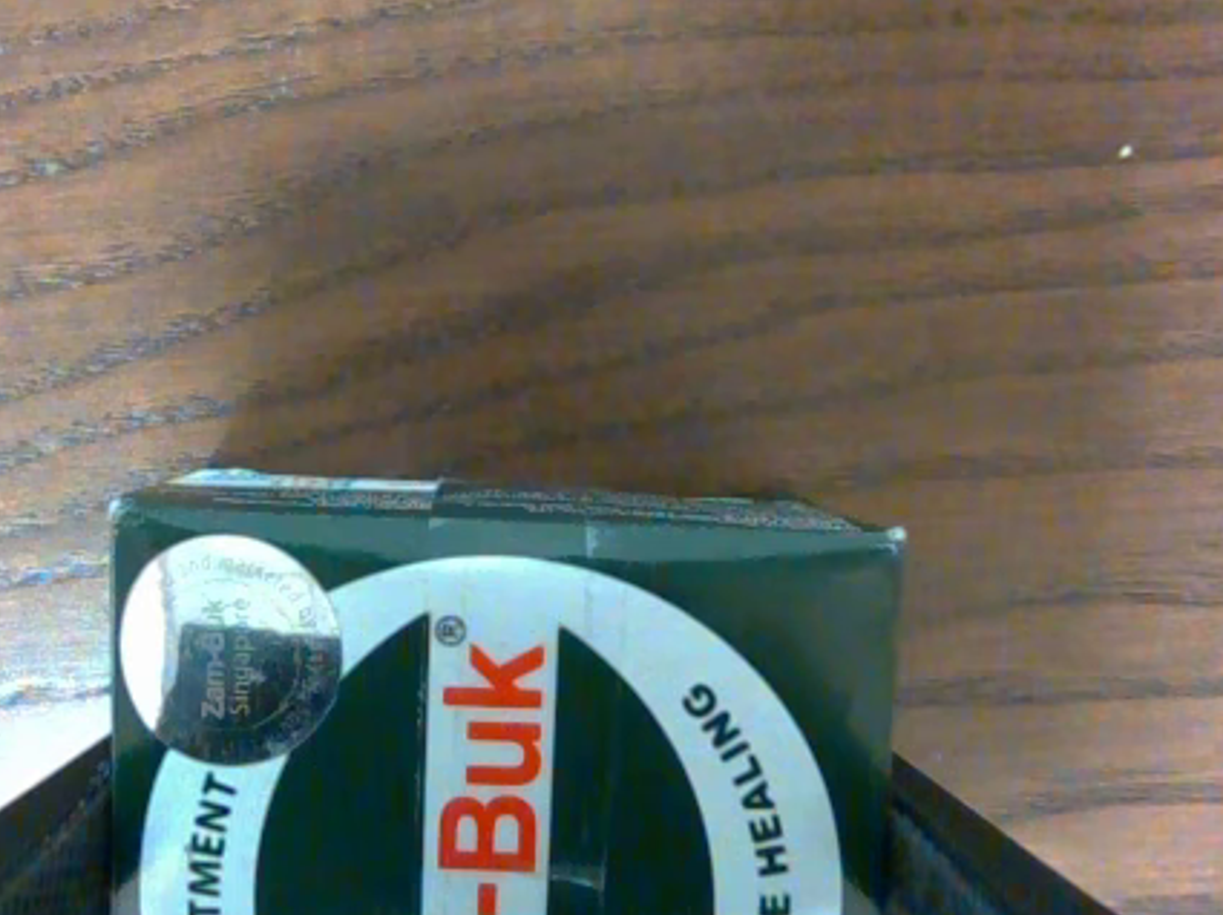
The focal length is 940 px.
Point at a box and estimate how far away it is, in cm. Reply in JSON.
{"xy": [505, 706], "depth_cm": 7.1}
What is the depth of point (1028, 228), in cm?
9.4
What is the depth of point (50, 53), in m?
0.09
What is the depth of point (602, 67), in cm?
9.2
